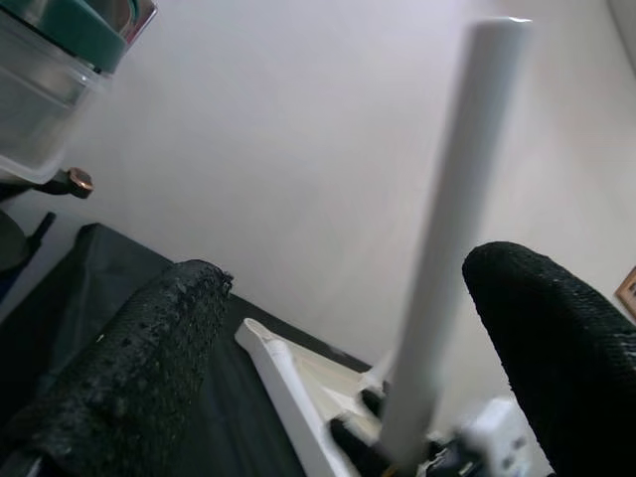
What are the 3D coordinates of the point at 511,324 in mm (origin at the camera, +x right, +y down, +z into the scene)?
(38, 18, 82)

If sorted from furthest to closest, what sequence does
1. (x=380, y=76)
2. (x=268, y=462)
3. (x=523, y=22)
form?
1. (x=380, y=76)
2. (x=268, y=462)
3. (x=523, y=22)

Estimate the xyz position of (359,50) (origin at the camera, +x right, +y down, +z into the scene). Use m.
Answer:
(0.073, -0.377, 0.821)

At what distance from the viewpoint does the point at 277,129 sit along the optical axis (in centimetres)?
80.3

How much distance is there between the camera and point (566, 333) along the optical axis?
0.069m

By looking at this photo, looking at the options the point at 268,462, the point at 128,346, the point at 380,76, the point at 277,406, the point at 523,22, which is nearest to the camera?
the point at 128,346

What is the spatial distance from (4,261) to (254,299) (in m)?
0.497

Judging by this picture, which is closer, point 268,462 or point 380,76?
point 268,462

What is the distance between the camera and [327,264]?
0.969m

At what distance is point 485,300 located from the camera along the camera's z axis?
92 millimetres

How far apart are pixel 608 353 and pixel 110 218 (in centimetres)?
78.4

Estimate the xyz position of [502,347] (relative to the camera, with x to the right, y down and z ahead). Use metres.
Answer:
(0.038, 0.024, 0.085)

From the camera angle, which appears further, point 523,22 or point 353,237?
point 353,237

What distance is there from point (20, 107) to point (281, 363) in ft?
1.470

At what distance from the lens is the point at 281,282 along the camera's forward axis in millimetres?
928

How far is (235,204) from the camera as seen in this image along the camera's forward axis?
818 mm

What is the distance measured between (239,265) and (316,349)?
266 millimetres

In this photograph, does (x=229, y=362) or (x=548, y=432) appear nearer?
(x=548, y=432)

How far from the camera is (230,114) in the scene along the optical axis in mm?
752

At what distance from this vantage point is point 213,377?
20.28 inches

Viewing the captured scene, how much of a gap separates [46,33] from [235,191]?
0.431 metres

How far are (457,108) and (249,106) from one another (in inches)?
25.07

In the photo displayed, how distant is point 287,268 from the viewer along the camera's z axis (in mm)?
923
